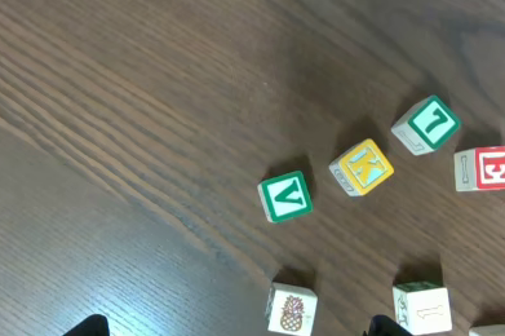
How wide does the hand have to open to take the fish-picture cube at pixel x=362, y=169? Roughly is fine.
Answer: 35 millimetres.
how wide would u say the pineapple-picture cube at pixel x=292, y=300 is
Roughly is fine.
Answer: 33 millimetres.
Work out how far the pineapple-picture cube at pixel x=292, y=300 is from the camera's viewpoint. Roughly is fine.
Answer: 292 millimetres.
